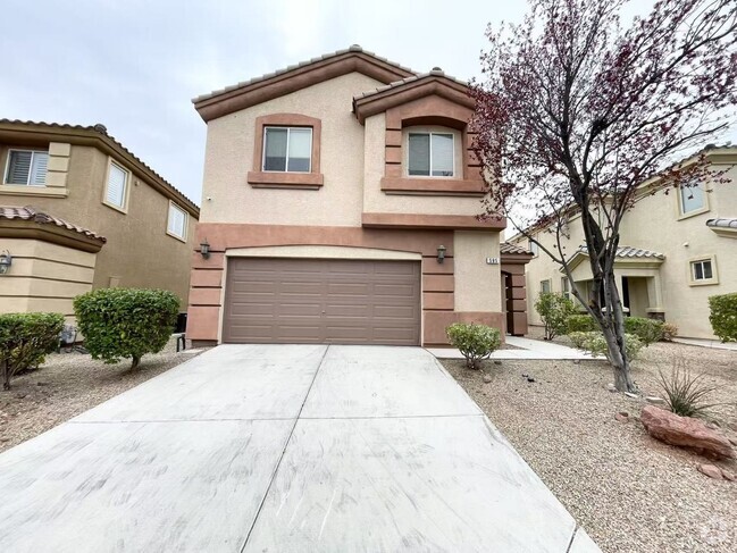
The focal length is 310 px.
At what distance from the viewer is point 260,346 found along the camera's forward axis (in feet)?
25.3

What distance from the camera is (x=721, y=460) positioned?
9.81 ft

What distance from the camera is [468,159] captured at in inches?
321

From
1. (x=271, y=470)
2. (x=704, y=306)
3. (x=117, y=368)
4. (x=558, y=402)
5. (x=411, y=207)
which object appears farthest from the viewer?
(x=704, y=306)

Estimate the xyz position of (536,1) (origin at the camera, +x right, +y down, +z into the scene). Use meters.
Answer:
(2.81, -4.59, 5.17)

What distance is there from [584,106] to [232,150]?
318 inches

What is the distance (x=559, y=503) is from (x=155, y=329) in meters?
6.31

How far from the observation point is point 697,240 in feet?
37.2

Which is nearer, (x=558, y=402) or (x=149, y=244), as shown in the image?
(x=558, y=402)

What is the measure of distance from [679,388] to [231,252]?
30.1 ft

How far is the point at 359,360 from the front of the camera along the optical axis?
6477 mm

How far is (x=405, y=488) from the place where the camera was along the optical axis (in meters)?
2.50

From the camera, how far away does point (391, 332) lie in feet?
26.6

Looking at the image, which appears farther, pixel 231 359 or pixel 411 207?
pixel 411 207

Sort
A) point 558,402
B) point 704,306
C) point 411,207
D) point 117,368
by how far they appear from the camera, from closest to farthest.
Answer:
1. point 558,402
2. point 117,368
3. point 411,207
4. point 704,306

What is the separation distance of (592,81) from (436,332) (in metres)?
5.82

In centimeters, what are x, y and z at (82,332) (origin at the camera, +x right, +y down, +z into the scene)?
(-488, 95, 526)

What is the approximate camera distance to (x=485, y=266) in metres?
8.24

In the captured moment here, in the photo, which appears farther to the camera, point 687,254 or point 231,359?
point 687,254

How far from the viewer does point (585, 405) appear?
4.32m

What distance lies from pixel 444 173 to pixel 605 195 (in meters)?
3.87

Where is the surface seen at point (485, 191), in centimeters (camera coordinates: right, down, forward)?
(297, -217, 788)

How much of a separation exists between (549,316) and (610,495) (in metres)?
9.49
